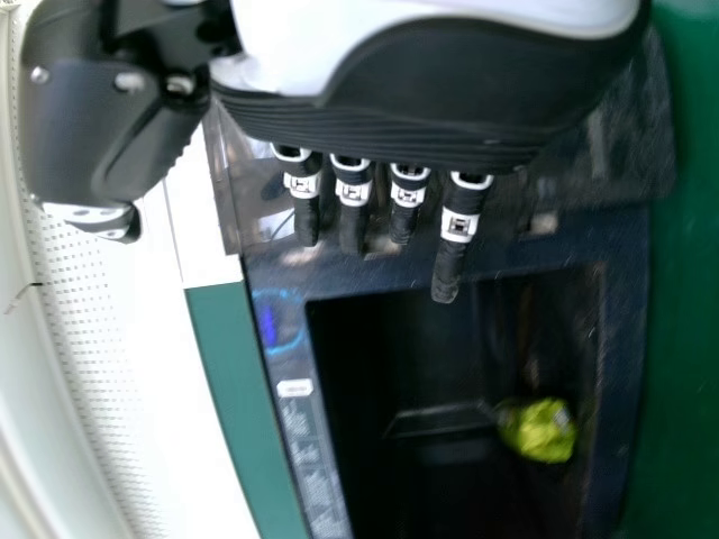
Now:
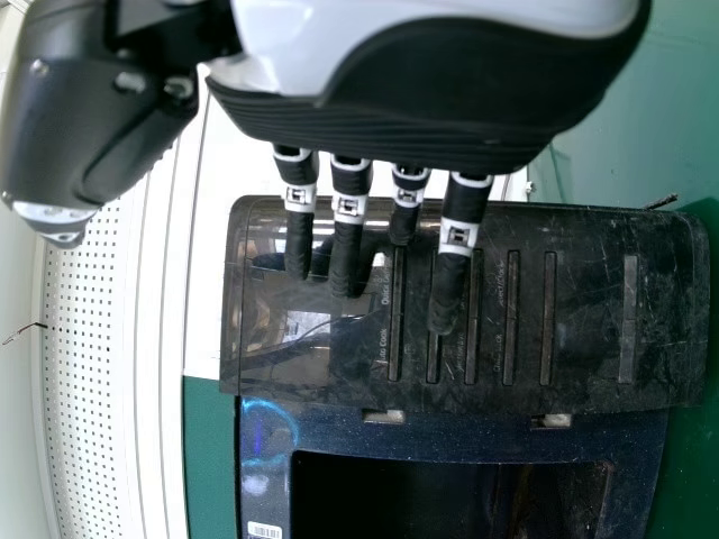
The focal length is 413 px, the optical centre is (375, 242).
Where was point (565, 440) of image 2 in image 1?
[554, 243]
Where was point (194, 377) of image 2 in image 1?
[198, 288]
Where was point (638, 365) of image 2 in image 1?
[609, 161]
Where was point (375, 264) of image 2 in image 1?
hidden
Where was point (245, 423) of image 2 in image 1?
[254, 285]
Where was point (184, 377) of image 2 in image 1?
[187, 290]
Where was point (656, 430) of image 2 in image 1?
[639, 228]
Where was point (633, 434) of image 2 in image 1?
[617, 232]
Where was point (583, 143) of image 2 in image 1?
out of view
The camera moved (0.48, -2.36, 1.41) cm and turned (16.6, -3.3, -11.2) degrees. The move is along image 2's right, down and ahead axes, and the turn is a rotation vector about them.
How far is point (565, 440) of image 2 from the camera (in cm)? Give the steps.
In image 1: (554, 243)
Lens distortion: too large to triangulate
Depth ≈ 19.9 cm
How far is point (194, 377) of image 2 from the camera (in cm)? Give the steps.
In image 1: (198, 288)
Lens distortion: too large to triangulate
Depth ≈ 66.3 cm
